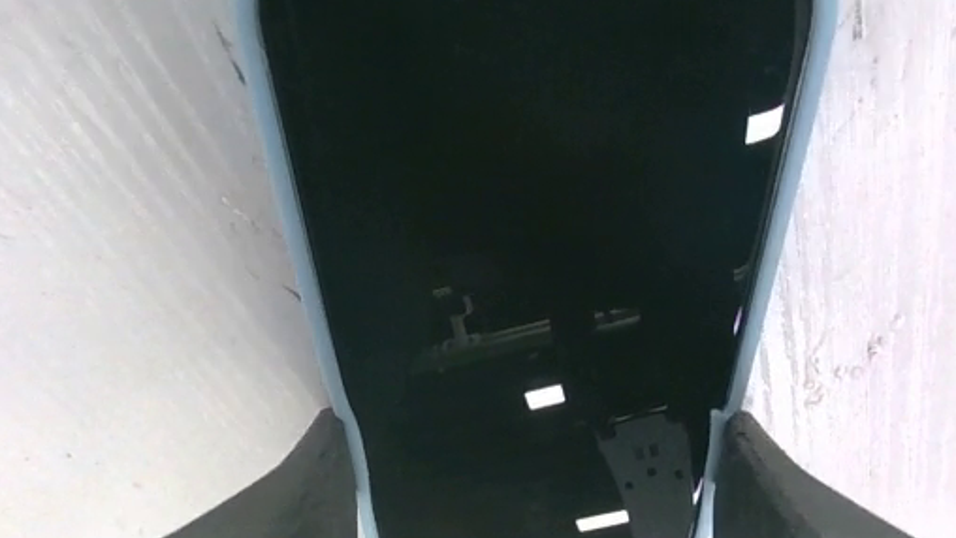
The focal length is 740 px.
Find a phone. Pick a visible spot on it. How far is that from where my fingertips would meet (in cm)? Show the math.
Where the fingertips would meet: pixel (548, 422), depth ≈ 14.9 cm
Phone: pixel (535, 213), depth ≈ 10.5 cm
Forward = object depth - fingertip depth = 10.5 - 14.9 = -4.4 cm
Right of the fingertips ≈ -0.1 cm
Down from the fingertips ≈ -3.5 cm
Distance = sqrt(forward^2 + right^2 + down^2) = sqrt((-4.4)^2 + (-0.1)^2 + (-3.5)^2) = 5.6 cm
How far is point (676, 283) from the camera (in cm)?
11.4
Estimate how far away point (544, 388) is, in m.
0.13
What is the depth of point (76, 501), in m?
0.17
